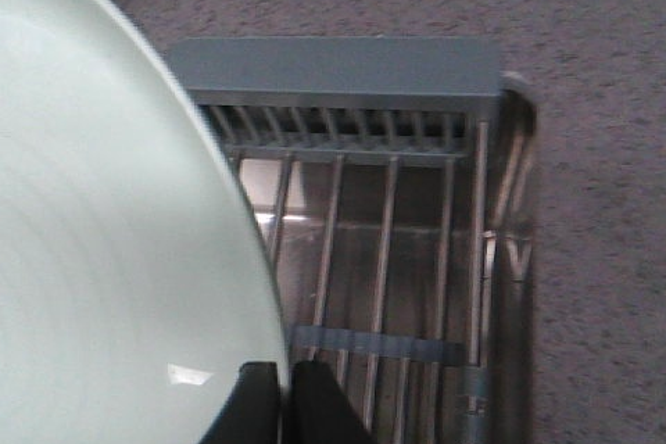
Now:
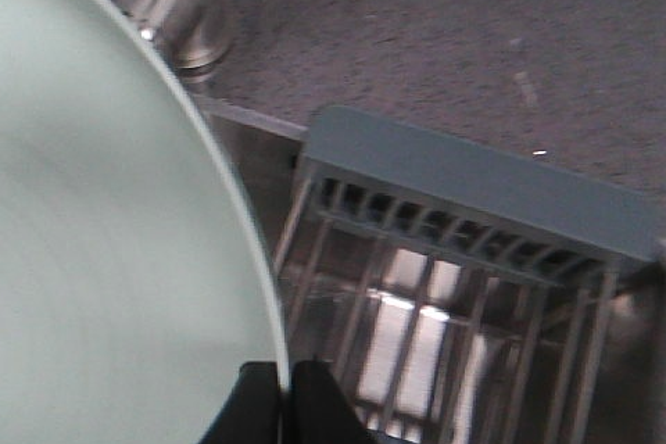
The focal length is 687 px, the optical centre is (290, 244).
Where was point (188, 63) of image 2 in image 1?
hidden
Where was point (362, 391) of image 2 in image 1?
[288, 296]
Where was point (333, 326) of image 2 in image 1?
hidden
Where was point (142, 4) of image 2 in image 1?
out of view
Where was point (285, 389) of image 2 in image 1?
on the gripper
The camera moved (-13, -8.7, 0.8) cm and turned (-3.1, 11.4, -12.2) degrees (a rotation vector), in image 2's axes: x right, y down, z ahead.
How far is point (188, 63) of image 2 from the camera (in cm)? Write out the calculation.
Match in image 1: hidden, so can't triangulate
Depth by eye ≈ 37.4 cm
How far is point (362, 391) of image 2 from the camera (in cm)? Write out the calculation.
Match in image 1: (288, 296)
Lens distortion: small
Without the rotation = (288, 296) rotated by (3.1, -11.4, 12.2) degrees = (143, 243)
Parallax in x = 143 - 362 = -219 px
Pixels from centre = 143 - 290 = -147 px
Depth = (focal length · move right - pixels from centre · move ahead) / parallax = (687 · (-13) - (-147) · 0.8) / (-219) = (-8931 - (-117.6)) / (-219) = -8813.4 / (-219) = 40.2 cm
